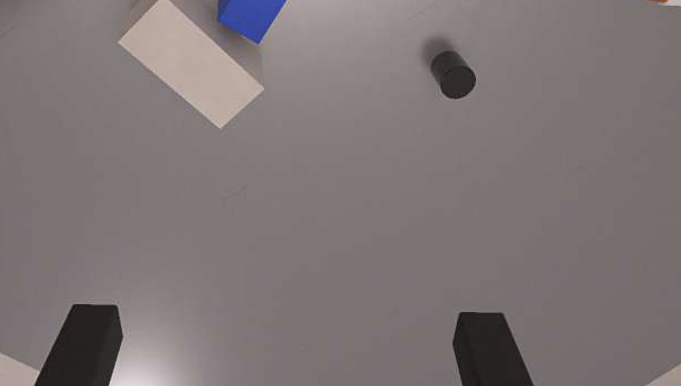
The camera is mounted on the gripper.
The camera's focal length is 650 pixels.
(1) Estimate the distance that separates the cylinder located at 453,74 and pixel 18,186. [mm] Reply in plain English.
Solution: roughly 316 millimeters
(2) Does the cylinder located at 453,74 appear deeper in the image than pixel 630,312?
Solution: no
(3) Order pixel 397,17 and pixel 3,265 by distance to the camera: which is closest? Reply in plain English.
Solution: Pretty sure it's pixel 397,17.
